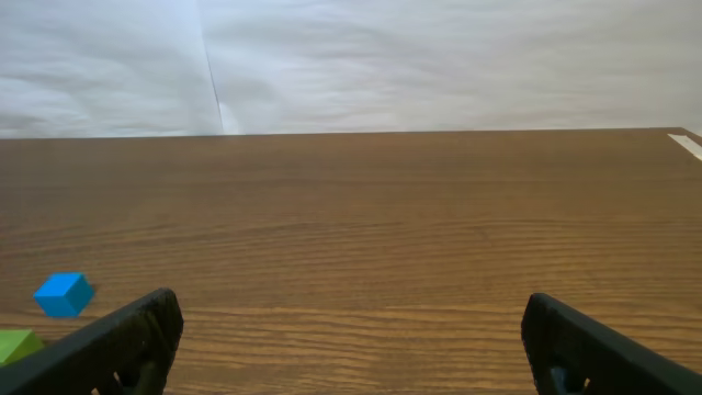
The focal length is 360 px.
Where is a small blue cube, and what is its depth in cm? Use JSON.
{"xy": [64, 294], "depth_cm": 30.0}
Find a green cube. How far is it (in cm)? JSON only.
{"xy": [20, 341], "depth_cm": 25.8}
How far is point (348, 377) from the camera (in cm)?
25.5
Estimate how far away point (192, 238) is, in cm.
39.7
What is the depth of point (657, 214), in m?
0.405
